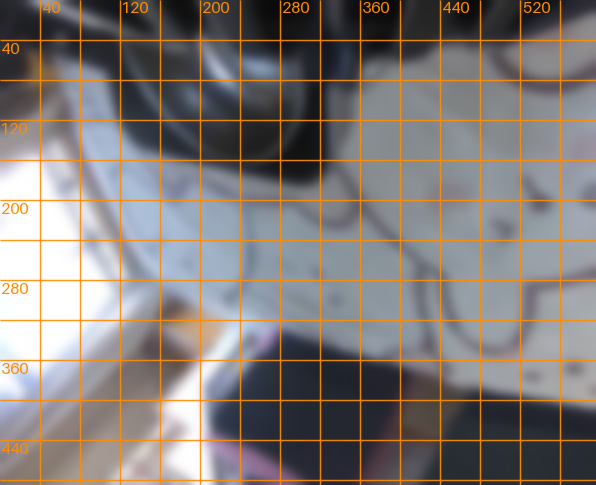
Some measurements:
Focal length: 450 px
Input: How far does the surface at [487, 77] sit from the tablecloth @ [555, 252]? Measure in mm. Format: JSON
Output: {"estimate_mm": 167}
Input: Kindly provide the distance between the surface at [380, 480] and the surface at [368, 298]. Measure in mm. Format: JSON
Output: {"estimate_mm": 1635}
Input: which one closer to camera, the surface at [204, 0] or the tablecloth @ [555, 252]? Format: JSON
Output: {"estimate": "surface at [204, 0]"}
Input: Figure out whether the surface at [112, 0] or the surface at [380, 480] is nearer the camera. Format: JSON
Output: {"estimate": "surface at [112, 0]"}
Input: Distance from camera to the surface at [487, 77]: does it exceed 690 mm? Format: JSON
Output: {"estimate": false}
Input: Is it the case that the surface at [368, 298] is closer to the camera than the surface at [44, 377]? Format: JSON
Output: {"estimate": true}
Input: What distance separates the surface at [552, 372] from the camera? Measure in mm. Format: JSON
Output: {"estimate_mm": 442}
